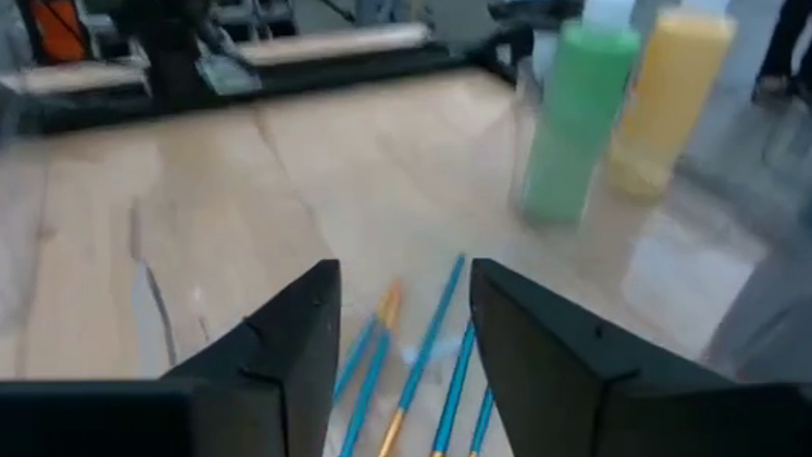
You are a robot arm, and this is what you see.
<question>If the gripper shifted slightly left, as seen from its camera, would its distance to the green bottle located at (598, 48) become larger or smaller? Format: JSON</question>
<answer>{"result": "larger"}</answer>
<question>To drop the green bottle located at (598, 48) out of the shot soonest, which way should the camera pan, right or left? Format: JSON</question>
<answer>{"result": "left"}</answer>
